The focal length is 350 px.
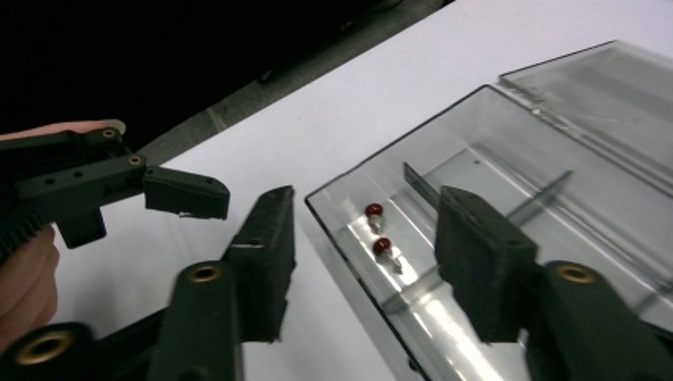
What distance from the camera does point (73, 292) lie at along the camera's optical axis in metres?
0.23

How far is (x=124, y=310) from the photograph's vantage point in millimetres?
217

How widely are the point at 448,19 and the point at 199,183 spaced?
265 millimetres

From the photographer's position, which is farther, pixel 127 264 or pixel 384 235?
pixel 127 264

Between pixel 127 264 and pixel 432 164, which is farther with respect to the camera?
pixel 127 264

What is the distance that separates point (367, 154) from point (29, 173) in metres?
0.18

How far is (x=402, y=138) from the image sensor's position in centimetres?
18.4

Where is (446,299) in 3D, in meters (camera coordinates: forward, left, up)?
(0.173, -0.056, -0.054)

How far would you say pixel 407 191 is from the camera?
0.21 m

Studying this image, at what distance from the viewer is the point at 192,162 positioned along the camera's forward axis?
11.06 inches

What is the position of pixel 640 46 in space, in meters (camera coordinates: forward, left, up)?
(0.236, -0.210, 0.100)

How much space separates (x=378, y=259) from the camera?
194 millimetres

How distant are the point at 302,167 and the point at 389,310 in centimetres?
12.2

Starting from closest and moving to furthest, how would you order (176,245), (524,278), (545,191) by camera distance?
(524,278)
(545,191)
(176,245)

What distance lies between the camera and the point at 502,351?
154 millimetres

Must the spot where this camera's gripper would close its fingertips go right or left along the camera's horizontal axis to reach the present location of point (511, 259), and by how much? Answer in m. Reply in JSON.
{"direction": "right", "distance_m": 0.027}

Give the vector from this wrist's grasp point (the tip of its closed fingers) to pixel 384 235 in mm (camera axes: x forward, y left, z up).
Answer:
(89, -20, -18)

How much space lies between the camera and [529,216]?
0.593 feet

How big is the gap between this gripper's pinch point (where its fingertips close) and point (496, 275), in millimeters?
48

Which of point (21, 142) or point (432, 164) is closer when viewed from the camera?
point (21, 142)

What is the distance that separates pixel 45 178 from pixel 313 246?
0.13 metres

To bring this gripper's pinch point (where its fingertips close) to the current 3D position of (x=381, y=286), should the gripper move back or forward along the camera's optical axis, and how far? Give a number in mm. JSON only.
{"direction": "forward", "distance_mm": 73}

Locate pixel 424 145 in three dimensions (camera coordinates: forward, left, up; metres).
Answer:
(0.196, -0.051, 0.026)

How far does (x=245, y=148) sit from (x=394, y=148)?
0.14m

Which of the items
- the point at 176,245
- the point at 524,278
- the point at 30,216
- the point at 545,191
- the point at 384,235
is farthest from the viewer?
the point at 176,245

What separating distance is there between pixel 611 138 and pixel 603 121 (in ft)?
0.07

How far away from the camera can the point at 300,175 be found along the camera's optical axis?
0.25 metres
